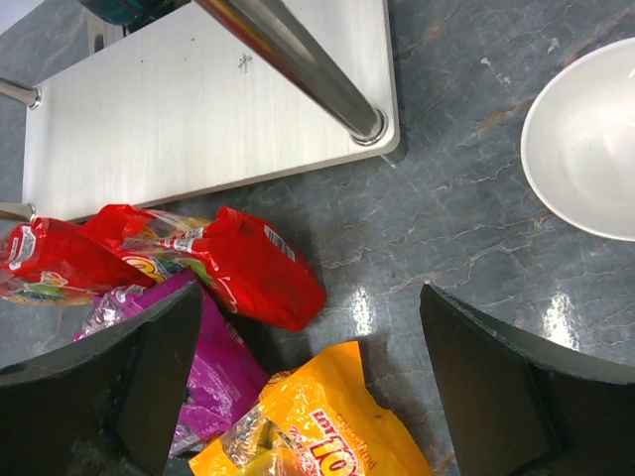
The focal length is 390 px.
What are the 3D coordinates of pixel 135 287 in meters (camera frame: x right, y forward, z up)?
(-0.152, 0.325, -0.041)

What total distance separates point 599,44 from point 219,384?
0.377 meters

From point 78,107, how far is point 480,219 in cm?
46.8

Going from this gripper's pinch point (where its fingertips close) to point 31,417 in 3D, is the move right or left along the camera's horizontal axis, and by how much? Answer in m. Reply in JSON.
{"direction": "left", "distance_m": 0.042}

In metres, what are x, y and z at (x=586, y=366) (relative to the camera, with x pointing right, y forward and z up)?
(0.050, 0.071, -0.024)

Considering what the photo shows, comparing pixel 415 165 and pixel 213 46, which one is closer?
pixel 415 165

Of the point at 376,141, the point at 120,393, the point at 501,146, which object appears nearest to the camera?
the point at 120,393

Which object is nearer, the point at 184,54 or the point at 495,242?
the point at 495,242

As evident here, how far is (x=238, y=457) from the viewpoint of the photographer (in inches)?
11.75

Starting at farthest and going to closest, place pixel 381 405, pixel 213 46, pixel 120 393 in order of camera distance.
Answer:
pixel 213 46 > pixel 381 405 > pixel 120 393

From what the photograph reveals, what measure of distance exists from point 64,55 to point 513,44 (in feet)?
2.131

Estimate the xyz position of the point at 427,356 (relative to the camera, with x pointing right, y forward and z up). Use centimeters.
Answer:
(9.0, 31.2, -9.5)

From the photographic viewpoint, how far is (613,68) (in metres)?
0.229

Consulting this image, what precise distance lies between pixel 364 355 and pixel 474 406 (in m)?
0.245

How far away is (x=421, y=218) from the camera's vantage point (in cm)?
32.5

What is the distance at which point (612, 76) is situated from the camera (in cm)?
23.2

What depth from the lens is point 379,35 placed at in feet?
0.941

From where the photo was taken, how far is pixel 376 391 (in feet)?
1.079

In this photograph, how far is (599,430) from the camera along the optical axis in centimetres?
5.7

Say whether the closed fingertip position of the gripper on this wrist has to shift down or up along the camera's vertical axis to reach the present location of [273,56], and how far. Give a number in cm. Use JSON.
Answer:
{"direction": "up", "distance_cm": 10.4}

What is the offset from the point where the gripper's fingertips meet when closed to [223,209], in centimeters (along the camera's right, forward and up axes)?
(-6.3, 12.5, 4.1)

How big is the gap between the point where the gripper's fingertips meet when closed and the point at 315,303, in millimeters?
197

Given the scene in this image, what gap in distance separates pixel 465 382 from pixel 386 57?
9.76 inches

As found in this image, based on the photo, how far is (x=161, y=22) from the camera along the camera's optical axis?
1.334ft

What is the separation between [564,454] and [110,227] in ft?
1.117

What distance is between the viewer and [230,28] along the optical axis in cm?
15.6

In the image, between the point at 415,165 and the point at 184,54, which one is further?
the point at 184,54
